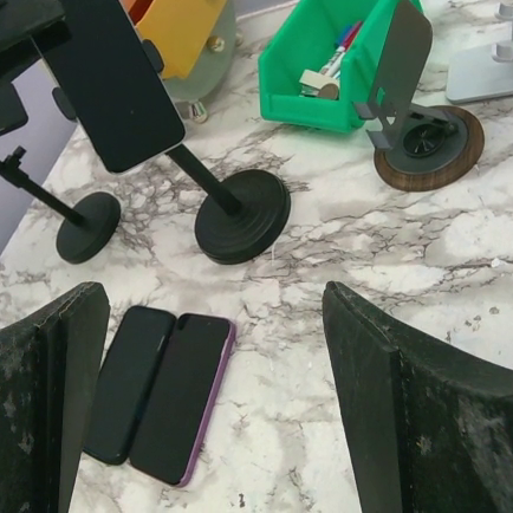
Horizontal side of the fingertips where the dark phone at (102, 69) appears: left
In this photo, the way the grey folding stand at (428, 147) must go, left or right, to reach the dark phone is left.
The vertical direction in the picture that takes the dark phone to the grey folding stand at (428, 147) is down.
